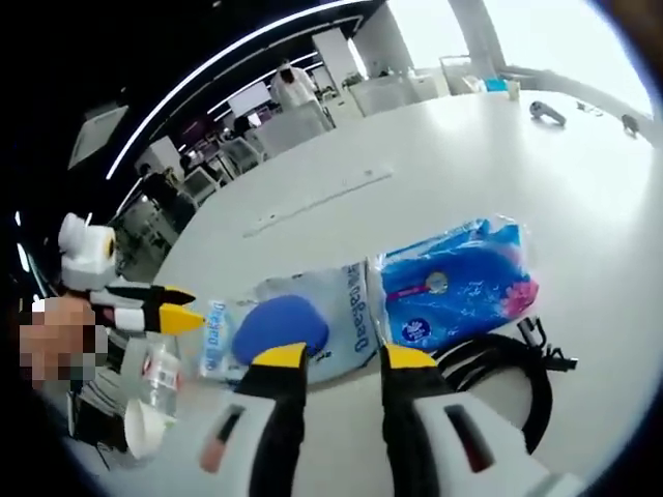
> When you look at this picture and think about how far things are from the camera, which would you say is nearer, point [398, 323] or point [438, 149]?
point [398, 323]
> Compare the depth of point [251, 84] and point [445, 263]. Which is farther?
point [251, 84]
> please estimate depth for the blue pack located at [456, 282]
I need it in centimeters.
approximately 15.6 centimeters
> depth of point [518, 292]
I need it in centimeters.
approximately 12.8 centimeters
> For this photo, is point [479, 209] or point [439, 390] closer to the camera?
point [439, 390]
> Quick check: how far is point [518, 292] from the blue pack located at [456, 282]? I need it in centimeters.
approximately 5.6 centimeters
